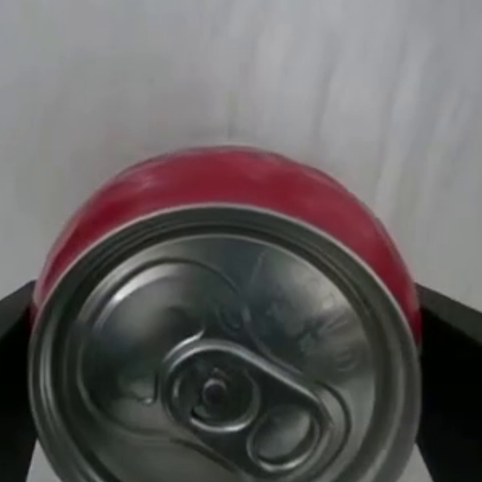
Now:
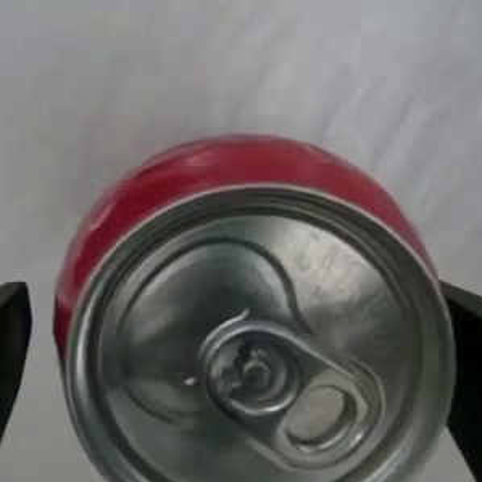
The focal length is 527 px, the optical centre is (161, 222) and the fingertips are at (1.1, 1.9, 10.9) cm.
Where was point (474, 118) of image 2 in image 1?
[472, 36]
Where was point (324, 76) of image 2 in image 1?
[315, 45]
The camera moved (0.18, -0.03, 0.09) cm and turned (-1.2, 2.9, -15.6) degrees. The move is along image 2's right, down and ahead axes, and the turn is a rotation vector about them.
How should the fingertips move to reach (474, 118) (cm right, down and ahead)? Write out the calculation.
Match in image 1: (472, 36)
Lens distortion: small
Without the rotation = (472, 36) rotated by (1.2, -2.9, 15.6) degrees = (478, 114)
Shift in x = 478 - 474 = 4 px, too small to triangulate
Depth ~ 18.6 cm
Right of the camera ~ 11.2 cm
Down from the camera ~ -3.7 cm
From the fingertips = (right, down, depth) - fingertips = (11.2, -3.7, 18.6) - (1.1, 1.9, 10.9) = (10.1, -5.6, 7.7) cm
Would the fingertips close on that exact spot? no
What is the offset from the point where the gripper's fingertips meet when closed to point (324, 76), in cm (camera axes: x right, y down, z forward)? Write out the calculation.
Match in image 1: (315, 45)
Lens distortion: small
Without the rotation = (315, 45) rotated by (1.2, -2.9, 15.6) degrees = (330, 80)
Shift in x = 330 - 324 = 6 px, too small to triangulate
Depth ~ 18.6 cm
Right of the camera = (x - centre x) * depth / focal length = (324 - 161) * 18.6 / 527 = 5.8 cm
Down from the camera = (y - centre y) * depth / focal length = (76 - 222) * 18.6 / 527 = -5.2 cm
From the fingertips = (right, down, depth) - fingertips = (5.8, -5.2, 18.6) - (1.1, 1.9, 10.9) = (4.7, -7.1, 7.7) cm
Would the fingertips close on that exact spot? no
